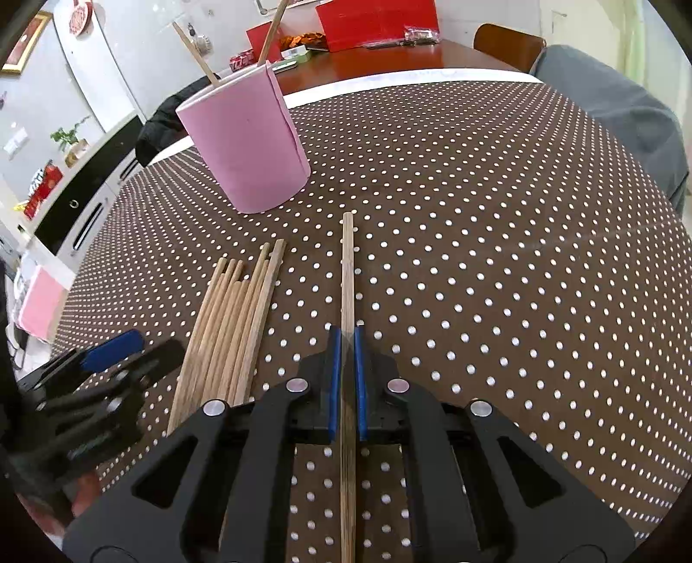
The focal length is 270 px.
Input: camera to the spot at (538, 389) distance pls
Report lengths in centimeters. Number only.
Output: 9.2
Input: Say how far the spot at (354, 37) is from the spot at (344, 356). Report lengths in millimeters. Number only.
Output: 1010
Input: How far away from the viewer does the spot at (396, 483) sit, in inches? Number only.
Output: 3.4
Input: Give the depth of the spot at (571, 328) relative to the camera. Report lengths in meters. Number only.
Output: 0.101
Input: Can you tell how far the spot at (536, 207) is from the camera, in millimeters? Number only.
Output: 148
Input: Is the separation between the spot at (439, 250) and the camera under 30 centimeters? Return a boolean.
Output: true
